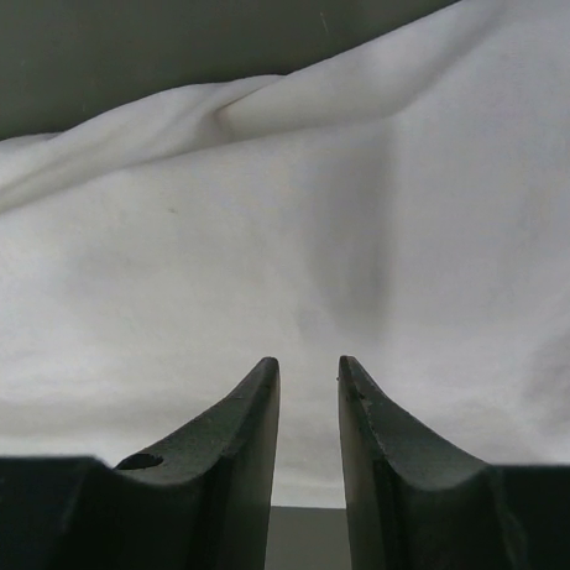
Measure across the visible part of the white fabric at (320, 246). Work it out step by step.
Actual size: about 17.6 cm
Edge pixels: (320, 63), (320, 505)
Size in pixels = 505 - 63 = 442 px
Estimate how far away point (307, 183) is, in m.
0.159
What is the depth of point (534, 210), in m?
0.150
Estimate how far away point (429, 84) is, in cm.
14.5
